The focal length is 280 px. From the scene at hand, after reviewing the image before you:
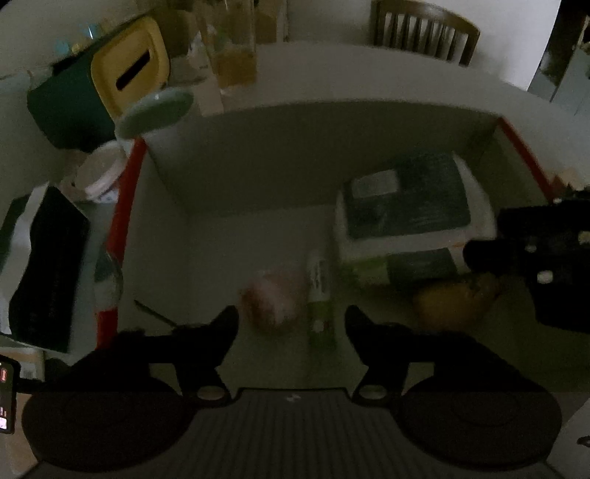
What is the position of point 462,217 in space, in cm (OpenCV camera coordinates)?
(10.7, -1.7, 14.9)

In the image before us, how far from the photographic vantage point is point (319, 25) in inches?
33.45

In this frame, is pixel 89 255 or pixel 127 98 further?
pixel 127 98

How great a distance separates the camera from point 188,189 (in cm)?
19.6

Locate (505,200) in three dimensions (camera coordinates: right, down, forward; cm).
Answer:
(17.4, -3.6, 17.3)

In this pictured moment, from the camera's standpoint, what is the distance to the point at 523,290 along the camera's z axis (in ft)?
0.53

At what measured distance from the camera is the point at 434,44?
2.677 ft

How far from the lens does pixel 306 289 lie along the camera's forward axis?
0.679 ft

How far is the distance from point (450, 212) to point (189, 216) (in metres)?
0.20

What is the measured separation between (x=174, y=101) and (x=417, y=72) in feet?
1.31

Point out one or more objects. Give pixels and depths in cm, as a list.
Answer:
- white packet (412,207): 16.6 cm
- pinkish tube (275,297): 17.9 cm
- cardboard box (257,177): 20.0 cm
- white-and-green tube (320,290): 19.6 cm

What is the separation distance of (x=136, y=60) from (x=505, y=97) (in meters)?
0.65

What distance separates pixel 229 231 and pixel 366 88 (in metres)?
0.29

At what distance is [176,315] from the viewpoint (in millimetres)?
173

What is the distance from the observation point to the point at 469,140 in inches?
7.10

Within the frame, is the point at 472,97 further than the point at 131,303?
Yes

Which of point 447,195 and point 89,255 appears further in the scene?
point 89,255

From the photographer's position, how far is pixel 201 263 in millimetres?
219
